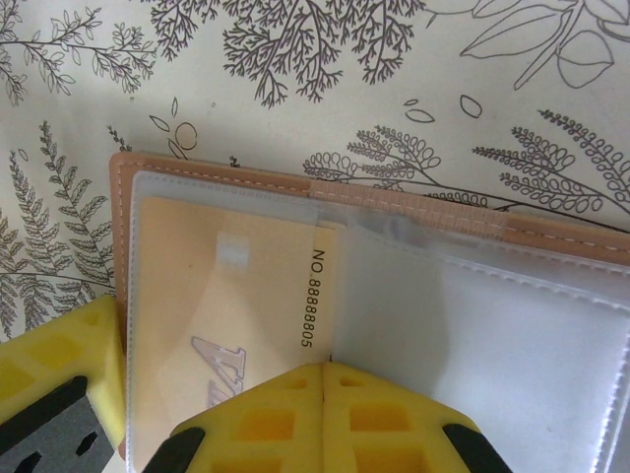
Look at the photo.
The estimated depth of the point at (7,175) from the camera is 13.3 centimeters.
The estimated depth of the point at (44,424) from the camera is 7.8 centimeters.
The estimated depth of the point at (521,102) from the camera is 7.5 centimeters.
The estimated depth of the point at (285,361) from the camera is 9.7 centimeters.
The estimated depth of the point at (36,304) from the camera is 13.9 centimeters.
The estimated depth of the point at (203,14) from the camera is 9.7 centimeters.
